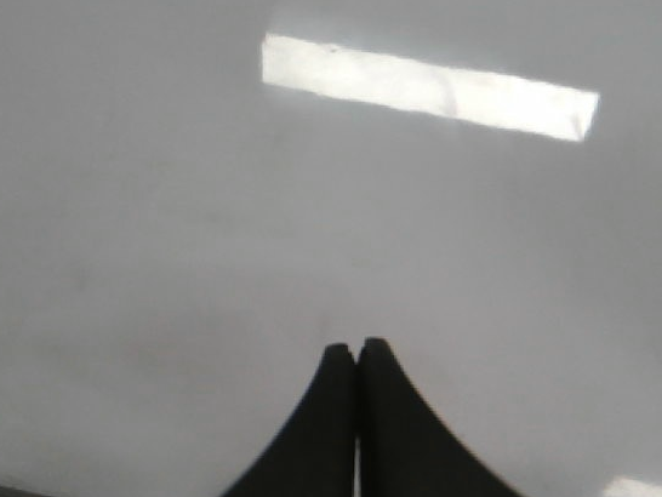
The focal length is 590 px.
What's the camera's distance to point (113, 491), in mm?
Maybe 180 millimeters.
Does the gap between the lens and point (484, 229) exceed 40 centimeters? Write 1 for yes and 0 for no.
0
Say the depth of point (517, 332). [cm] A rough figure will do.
I'd estimate 19 centimeters.
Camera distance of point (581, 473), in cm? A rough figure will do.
Close to 18 centimeters.
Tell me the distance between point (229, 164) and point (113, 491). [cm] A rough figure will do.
Roughly 10 centimeters in a straight line.
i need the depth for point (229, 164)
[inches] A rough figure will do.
Close to 8 inches.
